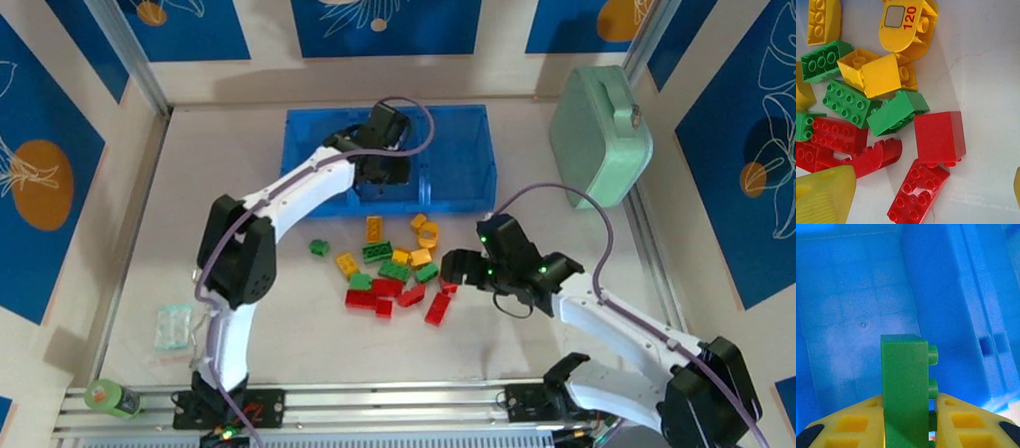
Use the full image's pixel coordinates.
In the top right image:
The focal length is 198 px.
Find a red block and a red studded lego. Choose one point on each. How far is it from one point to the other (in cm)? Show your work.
Red block: pixel (940, 137), depth ≈ 15.1 cm
Red studded lego: pixel (918, 198), depth ≈ 16.8 cm
Difference across the image ≈ 5.8 cm
Depth difference = 16.8 - 15.1 = 1.7 cm
Distance = sqrt(difference across the image^2 + depth difference^2) = sqrt(5.8^2 + 1.7^2) = 6.0 cm
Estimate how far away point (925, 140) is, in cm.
15.6
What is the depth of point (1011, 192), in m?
0.16
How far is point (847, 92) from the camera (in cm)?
20.7
